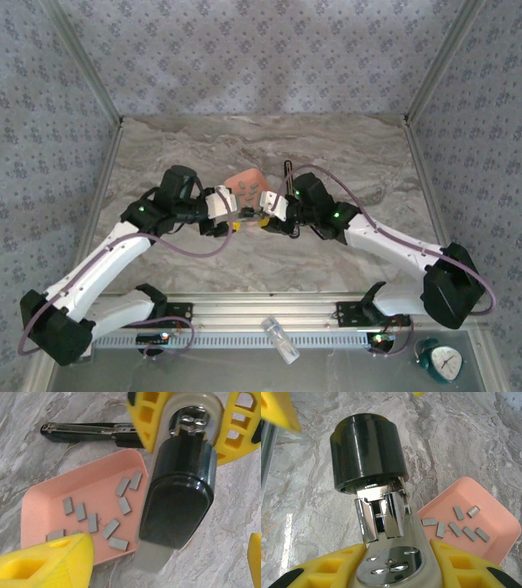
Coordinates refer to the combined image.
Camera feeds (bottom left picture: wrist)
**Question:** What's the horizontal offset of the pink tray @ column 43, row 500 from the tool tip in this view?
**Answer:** left: 19.0 cm

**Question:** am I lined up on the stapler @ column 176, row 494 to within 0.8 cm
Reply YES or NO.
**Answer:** NO

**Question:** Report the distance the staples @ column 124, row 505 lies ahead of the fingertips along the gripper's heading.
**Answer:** about 19.9 cm

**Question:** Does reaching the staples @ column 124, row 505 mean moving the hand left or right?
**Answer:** left

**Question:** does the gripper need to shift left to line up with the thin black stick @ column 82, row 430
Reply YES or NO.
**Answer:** YES

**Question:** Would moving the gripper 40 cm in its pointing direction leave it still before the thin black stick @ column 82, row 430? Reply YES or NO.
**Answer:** NO

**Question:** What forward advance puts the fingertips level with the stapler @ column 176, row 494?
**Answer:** about 0.9 cm

